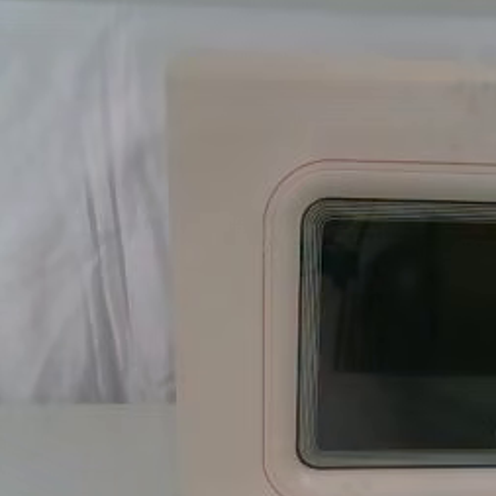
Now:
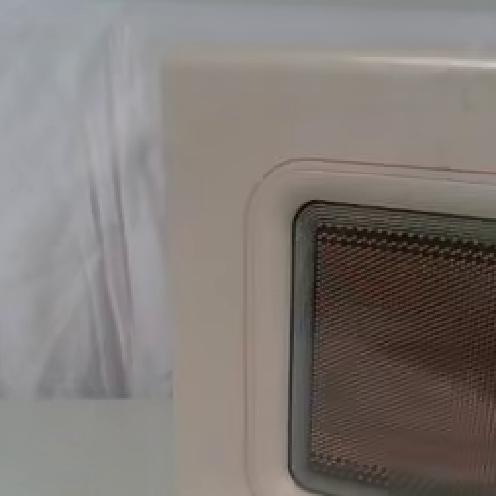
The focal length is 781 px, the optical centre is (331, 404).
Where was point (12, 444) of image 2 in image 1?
[9, 450]
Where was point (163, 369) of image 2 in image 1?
[160, 374]
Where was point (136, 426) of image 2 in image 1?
[133, 432]
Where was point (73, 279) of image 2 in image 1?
[69, 284]
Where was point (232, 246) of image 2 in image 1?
[231, 251]
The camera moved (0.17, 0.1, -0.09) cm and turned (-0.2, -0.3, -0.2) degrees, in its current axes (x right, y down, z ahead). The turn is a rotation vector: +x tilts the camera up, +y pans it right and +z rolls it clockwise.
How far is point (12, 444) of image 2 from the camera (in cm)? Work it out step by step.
Same point in image 1: (9, 450)
Lens distortion: small
Without the rotation = (9, 450) rotated by (0.2, 0.3, 0.2) degrees = (14, 446)
Disparity in x = 14 - 12 = 2 px, too small to triangulate
Estimated depth ~ 55.7 cm
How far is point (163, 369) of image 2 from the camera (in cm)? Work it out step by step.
Same point in image 1: (160, 374)
Lens distortion: small
Without the rotation = (160, 374) rotated by (0.2, 0.3, 0.2) degrees = (164, 371)
Disparity in y = 371 - 369 = 2 px, too small to triangulate
Estimated depth ~ 70.6 cm
